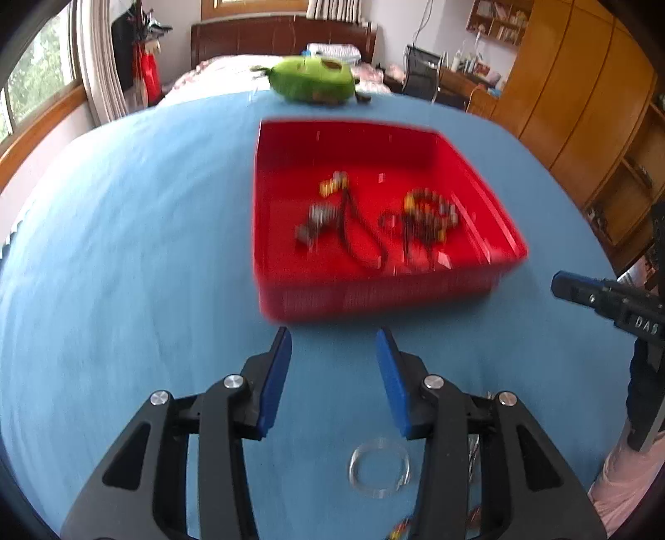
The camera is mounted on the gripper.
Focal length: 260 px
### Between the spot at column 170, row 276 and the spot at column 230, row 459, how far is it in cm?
Just about 21.2cm.

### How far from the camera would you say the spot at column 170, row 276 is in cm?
It's 20.8cm away.

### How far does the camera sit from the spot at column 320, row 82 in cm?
Close to 39.9cm.

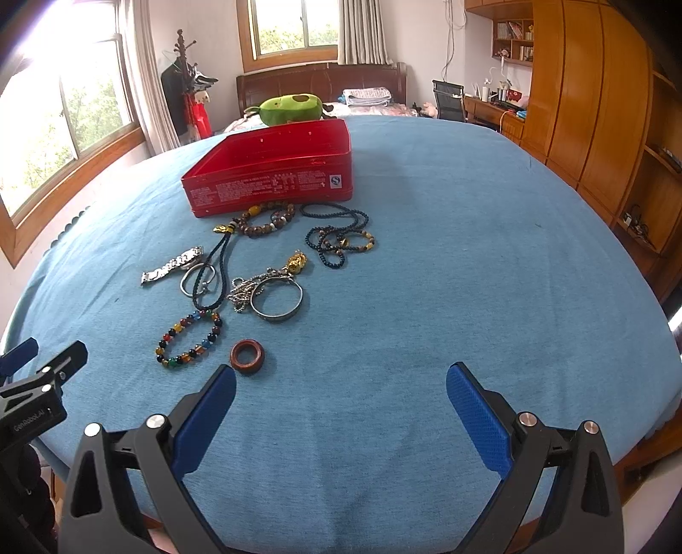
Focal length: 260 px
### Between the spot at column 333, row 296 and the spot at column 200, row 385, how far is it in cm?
Just about 14.3cm.

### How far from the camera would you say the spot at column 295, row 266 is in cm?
It's 25.8cm away.

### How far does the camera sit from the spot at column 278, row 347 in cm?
Close to 20.8cm.

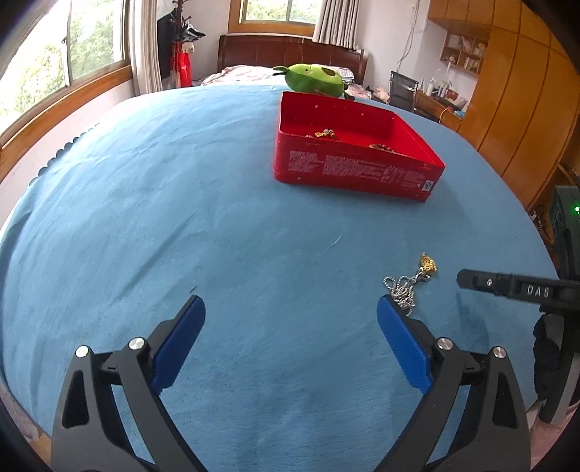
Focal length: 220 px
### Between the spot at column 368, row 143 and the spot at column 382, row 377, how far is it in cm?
Just about 41.2cm.

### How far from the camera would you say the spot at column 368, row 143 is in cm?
It's 40.8cm away.

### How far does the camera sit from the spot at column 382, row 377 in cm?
Close to 15.1cm.

